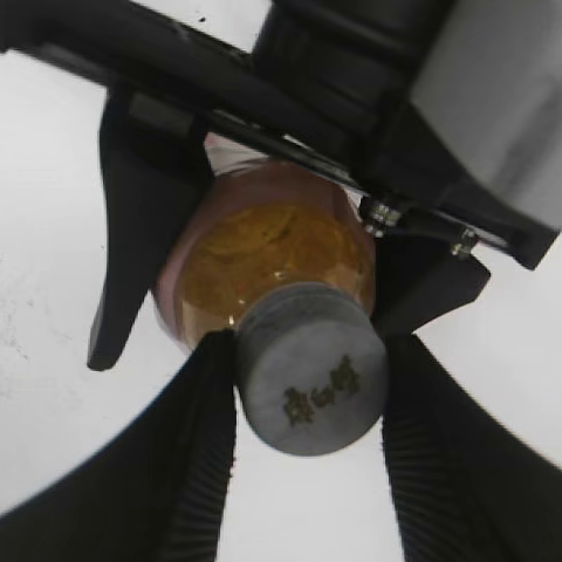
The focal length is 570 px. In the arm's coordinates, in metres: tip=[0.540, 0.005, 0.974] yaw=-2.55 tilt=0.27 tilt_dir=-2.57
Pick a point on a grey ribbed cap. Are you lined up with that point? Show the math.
Grey ribbed cap: at (310, 382)
Spot straight below the gripper: (313, 379)
Error right in the picture ≈ -0.004 m
Error up in the picture ≈ 0.011 m
Picture right, in the arm's axes = (cos(yaw), sin(yaw)) = (cos(-2.55), sin(-2.55)) = (-0.830, -0.558)
Picture up, in the arm's axes = (-sin(yaw), cos(yaw)) = (0.558, -0.830)
Move = error right × picture right + error up × picture up = -0.004 × (-0.830, -0.558) + 0.011 × (0.558, -0.830) = (0.009, -0.007) m
Goal = tip + move = (0.540, 0.005) + (0.009, -0.007) = (0.549, -0.002) m
Distance to move = √(0.009² + (-0.007)²) = 0.011 m
Lined up (within 0.02 m)? 0.011 < 0.02, so yes
